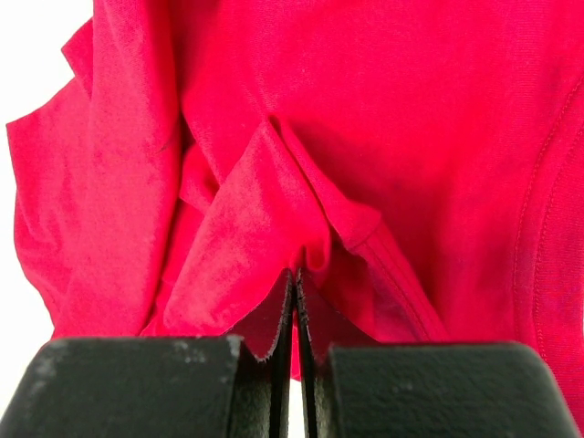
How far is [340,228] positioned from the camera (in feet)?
0.446

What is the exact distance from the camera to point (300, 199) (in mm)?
147

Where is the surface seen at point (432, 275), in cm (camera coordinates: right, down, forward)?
(5.7, 2.2, 15.3)

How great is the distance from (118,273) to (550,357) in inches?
9.98

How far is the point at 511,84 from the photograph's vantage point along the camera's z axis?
124 millimetres

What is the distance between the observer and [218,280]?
0.633 ft

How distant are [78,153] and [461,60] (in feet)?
0.802

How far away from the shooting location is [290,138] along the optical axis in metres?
0.142

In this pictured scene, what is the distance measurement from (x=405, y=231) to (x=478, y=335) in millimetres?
53

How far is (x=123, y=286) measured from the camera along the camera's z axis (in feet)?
0.828

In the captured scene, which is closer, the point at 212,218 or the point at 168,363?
the point at 168,363

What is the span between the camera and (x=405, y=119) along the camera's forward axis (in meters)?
0.144

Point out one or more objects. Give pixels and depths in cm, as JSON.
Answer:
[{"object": "bright red t-shirt", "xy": [365, 137], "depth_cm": 15.4}, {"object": "stitched hem", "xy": [538, 182], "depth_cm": 12.8}]

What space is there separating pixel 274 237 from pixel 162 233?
0.087 m

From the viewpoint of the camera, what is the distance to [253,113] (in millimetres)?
169

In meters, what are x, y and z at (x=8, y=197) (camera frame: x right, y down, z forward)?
(-0.265, -0.025, 0.324)

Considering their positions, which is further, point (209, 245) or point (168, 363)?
point (209, 245)
